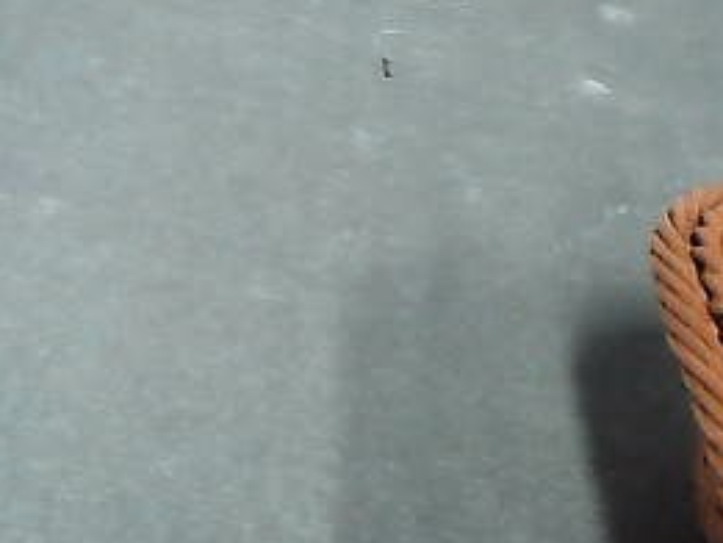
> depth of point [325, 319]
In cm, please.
34.9 centimetres
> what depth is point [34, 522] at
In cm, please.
27.1 centimetres
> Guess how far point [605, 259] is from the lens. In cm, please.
39.9 centimetres
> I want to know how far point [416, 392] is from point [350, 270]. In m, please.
0.054 metres
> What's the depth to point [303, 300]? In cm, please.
35.4 centimetres
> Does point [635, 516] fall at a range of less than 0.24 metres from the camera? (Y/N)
N
